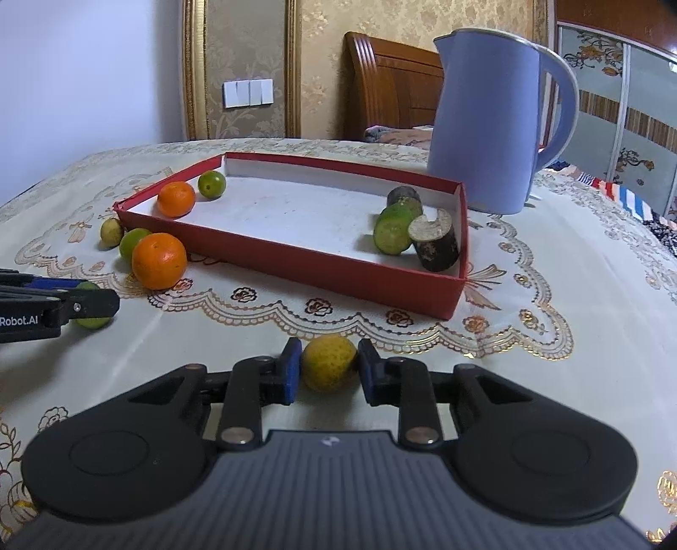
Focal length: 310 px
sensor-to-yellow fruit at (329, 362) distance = 12.6 cm
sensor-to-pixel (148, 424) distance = 5.4 cm
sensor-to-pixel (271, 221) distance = 30.1 cm
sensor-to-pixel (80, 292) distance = 13.8 cm
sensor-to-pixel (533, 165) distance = 33.5 cm
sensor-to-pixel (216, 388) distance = 8.7 cm
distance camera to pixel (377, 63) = 106.8 cm
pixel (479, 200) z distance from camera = 35.6 cm
